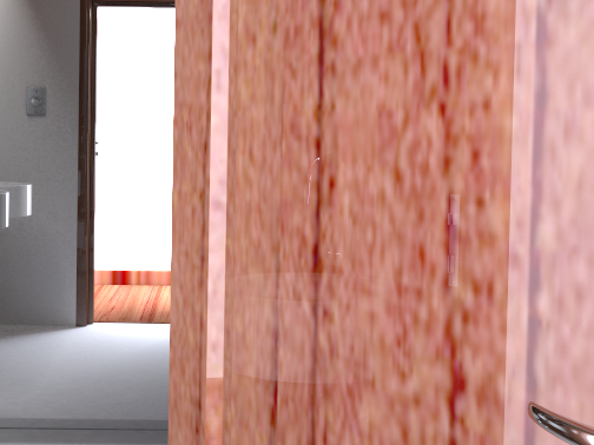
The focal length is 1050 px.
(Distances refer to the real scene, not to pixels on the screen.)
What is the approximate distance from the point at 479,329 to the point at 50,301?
3208 mm

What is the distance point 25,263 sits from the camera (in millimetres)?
3638

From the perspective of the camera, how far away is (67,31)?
141 inches

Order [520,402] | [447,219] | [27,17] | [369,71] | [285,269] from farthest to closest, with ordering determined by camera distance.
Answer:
[27,17]
[285,269]
[369,71]
[447,219]
[520,402]

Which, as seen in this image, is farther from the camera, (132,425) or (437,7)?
(132,425)

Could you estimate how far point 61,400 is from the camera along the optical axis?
3694 millimetres

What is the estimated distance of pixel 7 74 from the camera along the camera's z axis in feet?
11.7

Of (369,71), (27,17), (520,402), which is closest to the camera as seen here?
(520,402)

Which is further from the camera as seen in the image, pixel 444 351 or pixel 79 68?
pixel 79 68

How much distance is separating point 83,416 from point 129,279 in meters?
0.51

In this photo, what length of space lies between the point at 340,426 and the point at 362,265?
12 cm

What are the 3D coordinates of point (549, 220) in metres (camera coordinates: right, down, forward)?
(0.13, 0.00, 0.55)

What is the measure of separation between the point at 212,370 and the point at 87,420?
2.92 metres

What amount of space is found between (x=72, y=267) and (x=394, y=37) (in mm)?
3113

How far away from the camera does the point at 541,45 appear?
0.56 meters

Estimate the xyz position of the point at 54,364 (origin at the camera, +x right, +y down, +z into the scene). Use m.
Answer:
(-0.85, 0.50, 3.68)

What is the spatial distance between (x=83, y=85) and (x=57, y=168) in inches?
12.1

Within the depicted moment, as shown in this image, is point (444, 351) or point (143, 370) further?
point (143, 370)

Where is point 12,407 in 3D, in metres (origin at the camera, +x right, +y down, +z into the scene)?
(-1.00, 0.65, 3.68)

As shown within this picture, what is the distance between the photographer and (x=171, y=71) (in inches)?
142

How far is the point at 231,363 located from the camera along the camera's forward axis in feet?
2.96

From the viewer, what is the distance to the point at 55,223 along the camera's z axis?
3.63 meters

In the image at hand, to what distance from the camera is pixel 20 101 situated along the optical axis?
141 inches
